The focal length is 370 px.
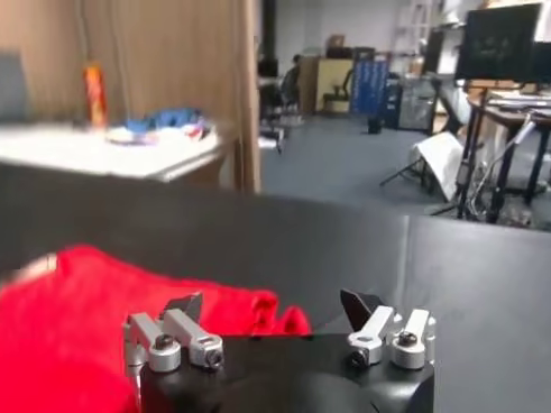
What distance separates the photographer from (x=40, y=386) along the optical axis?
228mm

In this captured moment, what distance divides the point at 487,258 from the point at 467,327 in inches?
5.56

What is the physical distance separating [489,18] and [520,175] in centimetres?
193.0

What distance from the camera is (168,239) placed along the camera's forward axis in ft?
1.526

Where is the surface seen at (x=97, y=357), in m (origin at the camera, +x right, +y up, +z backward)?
(-0.126, -0.107, -0.252)

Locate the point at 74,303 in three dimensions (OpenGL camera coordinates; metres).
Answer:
(-0.170, -0.082, -0.301)

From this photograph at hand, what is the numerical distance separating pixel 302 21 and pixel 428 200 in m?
4.885

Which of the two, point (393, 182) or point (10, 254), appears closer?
point (10, 254)

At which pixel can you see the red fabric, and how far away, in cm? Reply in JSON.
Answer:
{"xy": [42, 327], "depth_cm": 27.4}

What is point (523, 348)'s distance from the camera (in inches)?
11.77

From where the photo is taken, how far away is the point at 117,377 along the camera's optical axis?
0.236 m

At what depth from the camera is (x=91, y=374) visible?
0.237m

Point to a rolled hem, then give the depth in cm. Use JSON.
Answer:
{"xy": [259, 305], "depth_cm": 30.7}

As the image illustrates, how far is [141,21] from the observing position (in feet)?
4.526

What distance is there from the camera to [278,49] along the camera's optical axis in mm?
6782

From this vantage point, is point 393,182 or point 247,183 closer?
point 247,183

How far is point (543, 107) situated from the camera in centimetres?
207.0

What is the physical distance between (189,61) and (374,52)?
19.504ft

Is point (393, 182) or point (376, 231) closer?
point (376, 231)
